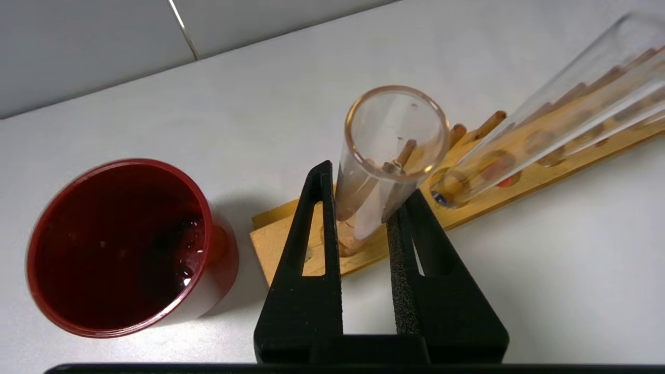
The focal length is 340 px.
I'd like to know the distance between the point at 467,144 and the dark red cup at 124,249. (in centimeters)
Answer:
21.6 centimeters.
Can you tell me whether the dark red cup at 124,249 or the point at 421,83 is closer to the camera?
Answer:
The dark red cup at 124,249.
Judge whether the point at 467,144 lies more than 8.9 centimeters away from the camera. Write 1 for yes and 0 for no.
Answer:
1
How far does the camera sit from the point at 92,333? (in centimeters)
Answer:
13.9 centimeters.
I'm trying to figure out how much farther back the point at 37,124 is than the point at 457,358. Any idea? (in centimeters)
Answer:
20.5 centimeters.
